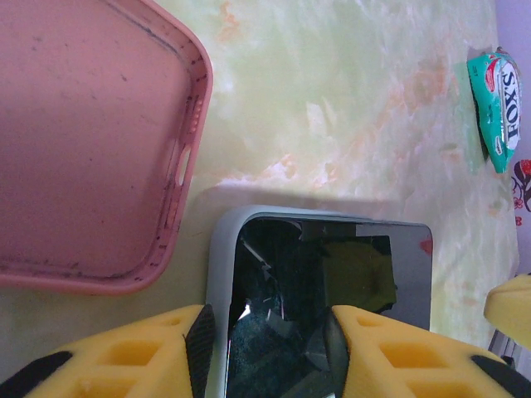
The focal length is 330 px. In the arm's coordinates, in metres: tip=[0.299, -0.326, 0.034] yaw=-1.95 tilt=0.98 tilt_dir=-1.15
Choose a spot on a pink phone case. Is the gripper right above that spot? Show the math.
Pink phone case: pixel (84, 141)
Where the gripper would land: (245, 296)
Error right in the picture ≈ -0.048 m
Error up in the picture ≈ 0.041 m
Picture right, in the arm's axes = (cos(yaw), sin(yaw)) = (cos(-1.95), sin(-1.95)) = (-0.370, -0.929)
Picture up, in the arm's axes = (-sin(yaw), cos(yaw)) = (0.929, -0.370)
Move = error right * picture right + error up * picture up = -0.048 * (-0.370, -0.929) + 0.041 * (0.929, -0.370) = (0.056, 0.029) m
Goal = tip + move = (0.299, -0.326) + (0.056, 0.029) = (0.355, -0.297) m
Distance to move = sqrt(0.056^2 + 0.029^2) = 0.063 m
Lined up (within 0.02 m)? 0.063 >= 0.02, so no
